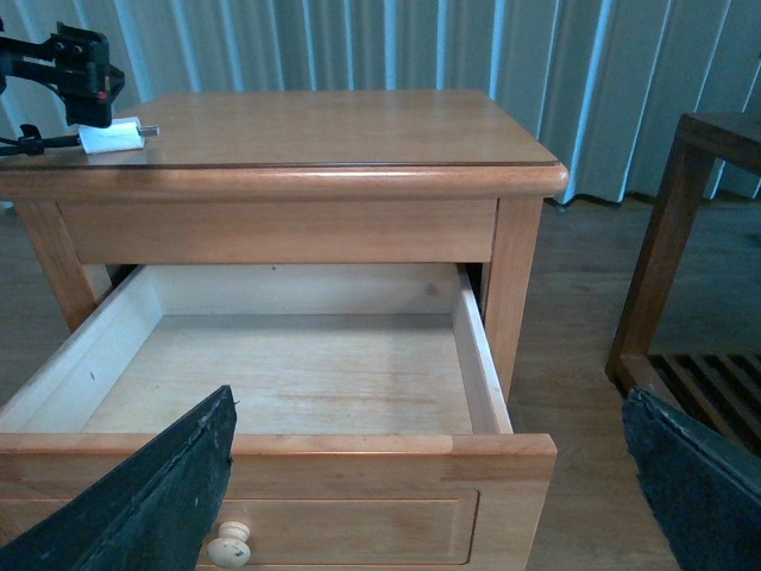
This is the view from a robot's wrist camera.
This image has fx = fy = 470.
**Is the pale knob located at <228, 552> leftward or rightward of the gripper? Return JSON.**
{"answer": "left"}

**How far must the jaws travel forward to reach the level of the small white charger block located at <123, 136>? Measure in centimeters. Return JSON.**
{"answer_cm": 34.2}

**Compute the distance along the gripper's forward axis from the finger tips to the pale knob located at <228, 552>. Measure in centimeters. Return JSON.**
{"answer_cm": 8.2}

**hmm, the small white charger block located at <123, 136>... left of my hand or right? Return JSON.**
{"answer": "left"}

